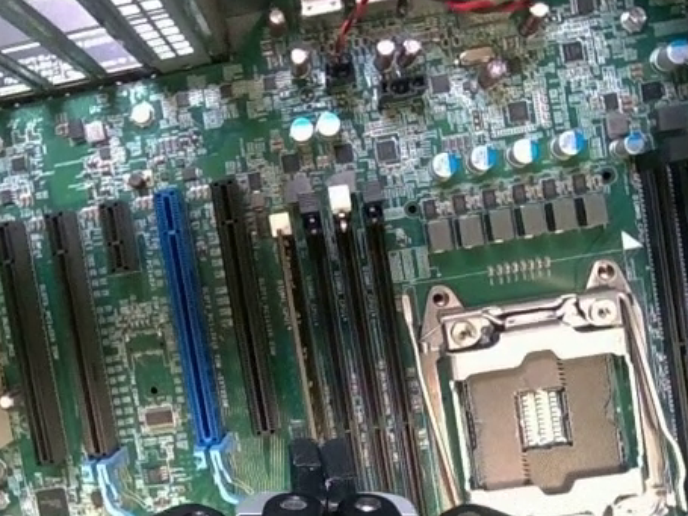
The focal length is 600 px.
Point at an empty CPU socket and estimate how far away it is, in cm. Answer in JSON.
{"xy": [537, 412], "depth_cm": 20.6}
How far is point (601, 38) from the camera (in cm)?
20.0
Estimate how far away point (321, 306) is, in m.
0.209
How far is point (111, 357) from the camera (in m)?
0.221
